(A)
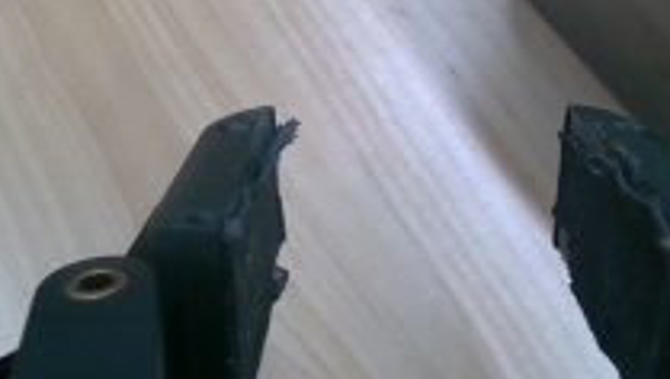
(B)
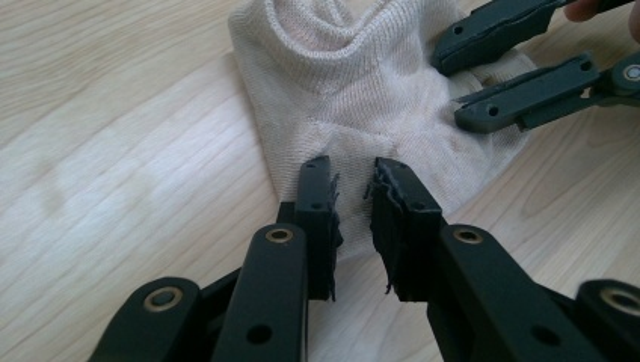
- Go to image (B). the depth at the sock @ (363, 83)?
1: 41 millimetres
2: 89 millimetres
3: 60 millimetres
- 2
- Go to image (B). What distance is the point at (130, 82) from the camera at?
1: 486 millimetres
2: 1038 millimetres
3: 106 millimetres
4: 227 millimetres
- 3
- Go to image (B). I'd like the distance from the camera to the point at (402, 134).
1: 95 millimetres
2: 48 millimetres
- 1
